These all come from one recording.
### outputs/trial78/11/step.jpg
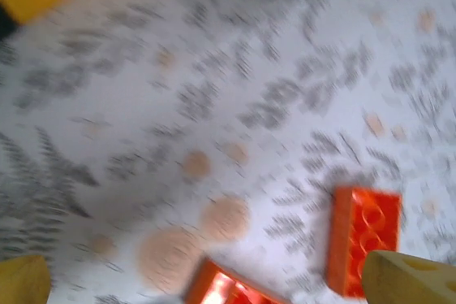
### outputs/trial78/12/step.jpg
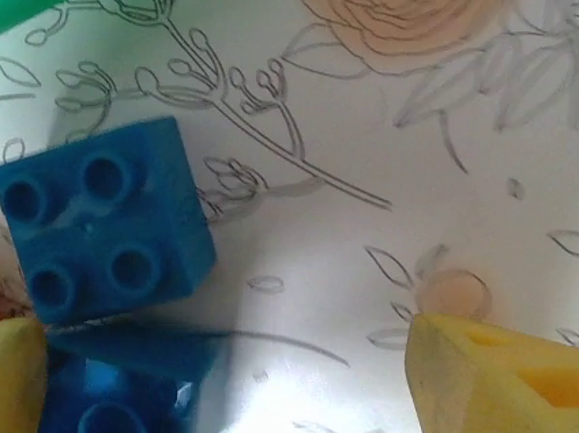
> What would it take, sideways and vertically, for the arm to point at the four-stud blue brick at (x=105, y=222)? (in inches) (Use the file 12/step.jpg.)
0.8 inches left, 0.8 inches up
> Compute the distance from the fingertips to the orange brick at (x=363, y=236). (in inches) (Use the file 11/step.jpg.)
about 5.2 inches
